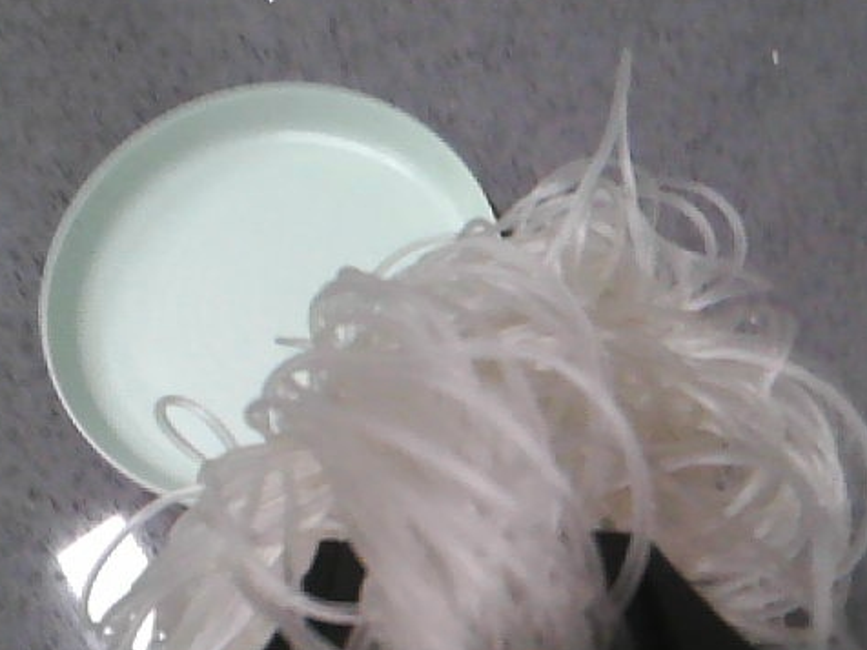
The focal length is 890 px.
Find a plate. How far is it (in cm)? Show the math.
Pixel: (195, 250)
Edges: (65, 408), (387, 104)
Size in the image = √((387 − 65)² + (408 − 104)²) = 443 px
Physical size ≈ 18.2 cm
Distance = focal length × physical size / size in the image = 890 × 18.2 / 443 = 36.6 cm
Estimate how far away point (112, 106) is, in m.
0.416
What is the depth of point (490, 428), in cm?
11.5
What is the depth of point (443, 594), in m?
0.093
